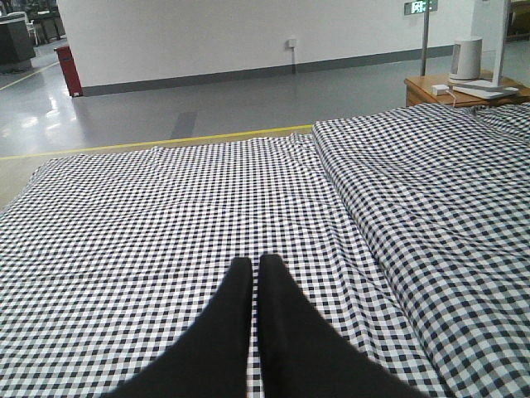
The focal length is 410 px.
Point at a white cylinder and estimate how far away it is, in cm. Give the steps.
Location: (466, 50)
Opposite edges: (464, 79), (467, 37)
Span in pixels = sqrt((467 - 464)^2 + (79 - 37)^2) = 42 px
Actual span: about 17.6 cm
Distance = focal length * actual span / span in pixels = 410 * 17.6 / 42 = 171.8 cm
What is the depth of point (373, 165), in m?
1.052
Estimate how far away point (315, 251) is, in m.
0.859
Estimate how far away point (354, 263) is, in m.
0.816
